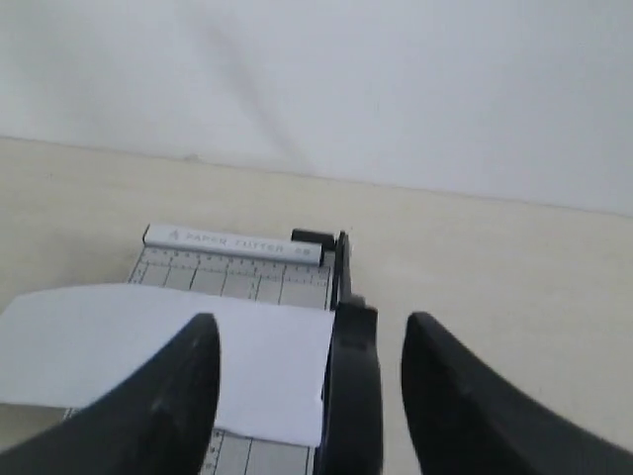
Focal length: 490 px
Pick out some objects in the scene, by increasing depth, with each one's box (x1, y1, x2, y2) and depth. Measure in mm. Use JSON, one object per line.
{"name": "white paper sheet", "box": [0, 284, 333, 446], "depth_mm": 386}
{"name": "paper cutter", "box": [129, 225, 382, 475], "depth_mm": 441}

